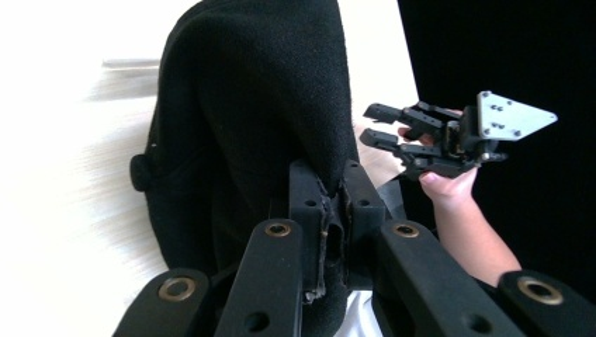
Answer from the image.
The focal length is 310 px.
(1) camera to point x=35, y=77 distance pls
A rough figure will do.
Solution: 22 cm
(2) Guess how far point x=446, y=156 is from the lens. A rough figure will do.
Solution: 35 cm
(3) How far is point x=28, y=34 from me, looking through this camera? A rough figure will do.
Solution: 22 cm
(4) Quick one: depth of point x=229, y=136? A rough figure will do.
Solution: 14 cm
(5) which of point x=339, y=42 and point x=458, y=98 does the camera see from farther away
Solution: point x=458, y=98
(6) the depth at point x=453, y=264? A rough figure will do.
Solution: 6 cm
